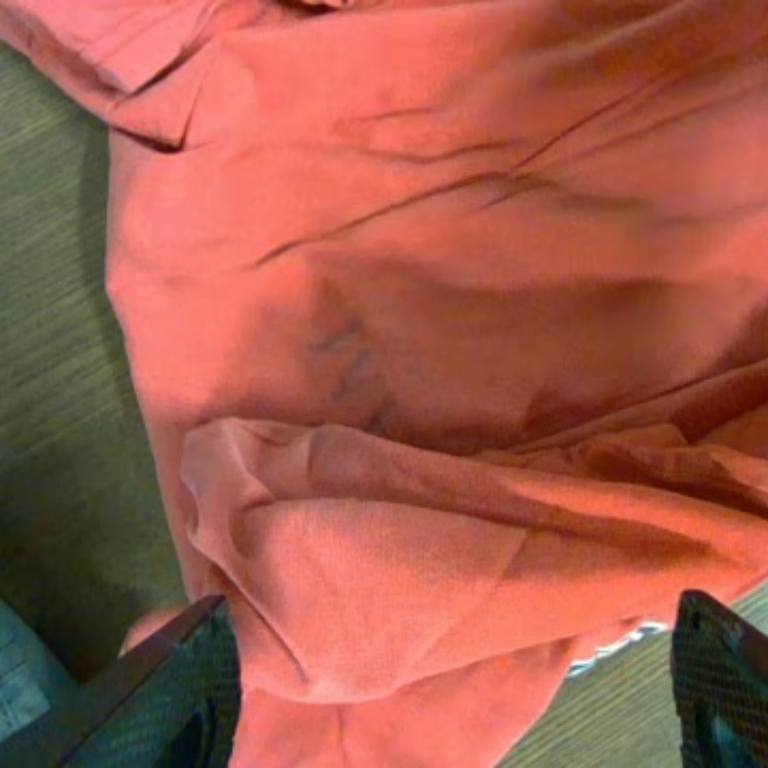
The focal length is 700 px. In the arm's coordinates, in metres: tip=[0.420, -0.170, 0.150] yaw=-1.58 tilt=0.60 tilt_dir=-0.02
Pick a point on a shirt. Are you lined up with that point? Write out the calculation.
Shirt: pixel (481, 385)
Where the gripper would land if lowered straight down: (453, 538)
Gap right in the image ~ 0.008 m
Gap up in the image ~ 0.055 m
Image right, in the arm's axes = (cos(yaw), sin(yaw)) = (cos(-1.58), sin(-1.58)) = (-0.009, -1.000)
Image up, in the arm's axes = (-sin(yaw), cos(yaw)) = (1.000, -0.009)
Move = gap right * image right + gap up * image up = 0.008 * (-0.009, -1.000) + 0.055 * (1.000, -0.009) = (0.055, -0.008) m
Target = tip + move = (0.420, -0.170) + (0.055, -0.008) = (0.475, -0.178) m
Length of the move = sqrt(0.055**2 + (-0.008)**2) = 0.056 m
Lined up (within 0.02 m)? 0.056 >= 0.02, so no
